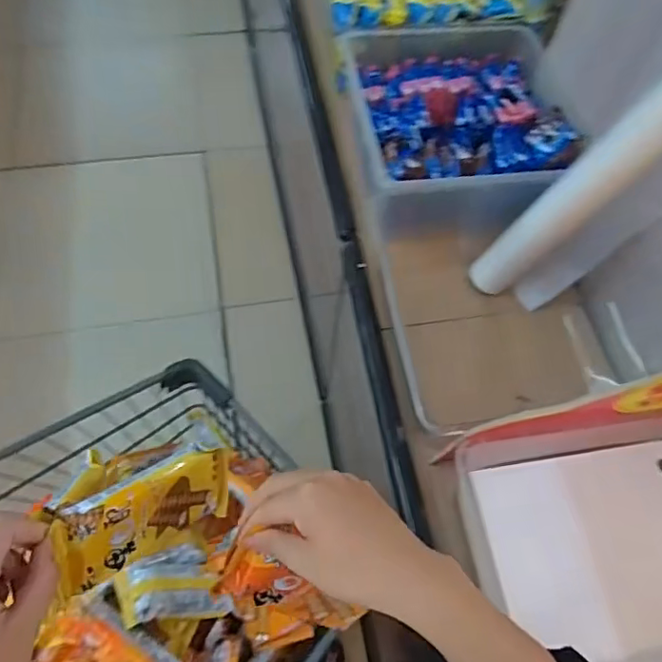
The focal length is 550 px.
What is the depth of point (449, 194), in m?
0.74
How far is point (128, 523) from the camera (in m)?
0.39
